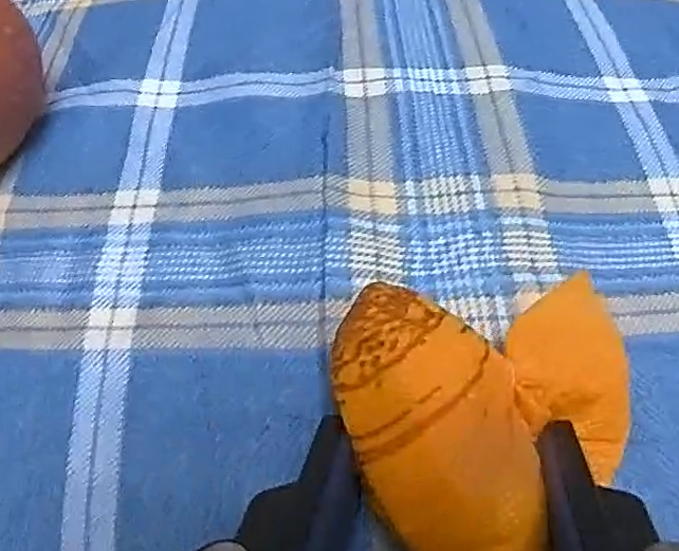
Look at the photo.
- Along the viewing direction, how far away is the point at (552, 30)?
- 211 millimeters
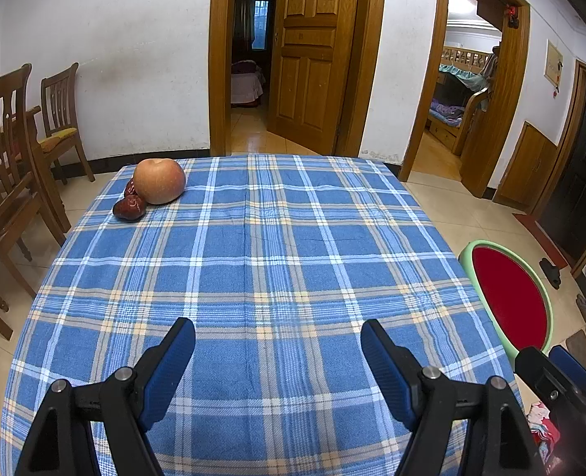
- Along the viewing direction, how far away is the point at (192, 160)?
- 444 millimeters
